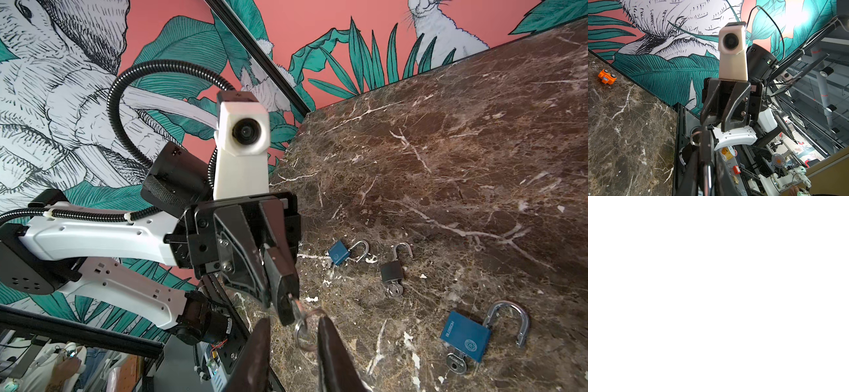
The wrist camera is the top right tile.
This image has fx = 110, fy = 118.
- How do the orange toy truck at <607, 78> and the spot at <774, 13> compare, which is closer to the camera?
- the orange toy truck at <607, 78>
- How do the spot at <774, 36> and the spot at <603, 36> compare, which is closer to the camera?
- the spot at <603, 36>
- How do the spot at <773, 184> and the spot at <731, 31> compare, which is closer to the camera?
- the spot at <731, 31>
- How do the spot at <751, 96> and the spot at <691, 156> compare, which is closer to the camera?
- the spot at <691, 156>
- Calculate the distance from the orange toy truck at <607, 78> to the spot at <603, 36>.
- ~221 millimetres
